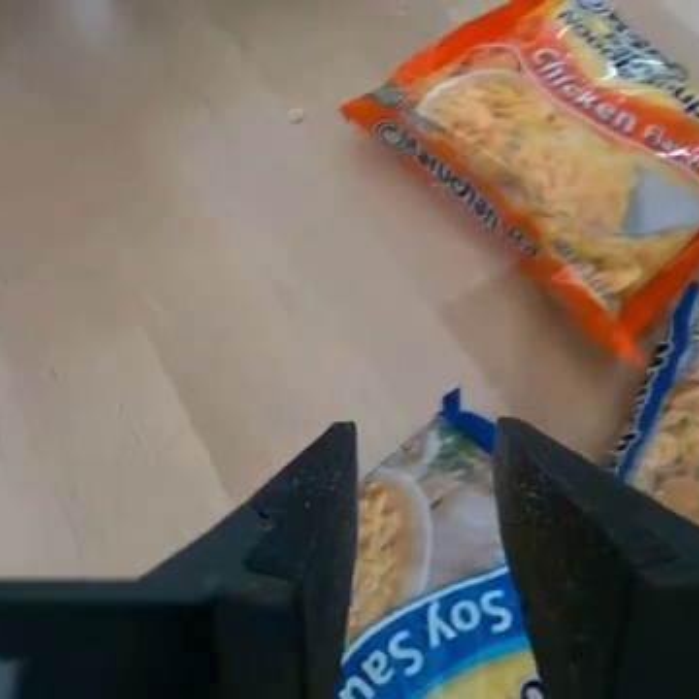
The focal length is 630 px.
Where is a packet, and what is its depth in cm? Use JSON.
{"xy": [548, 119], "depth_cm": 21.7}
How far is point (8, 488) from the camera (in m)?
0.198
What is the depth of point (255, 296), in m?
0.229
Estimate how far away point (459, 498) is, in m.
0.169
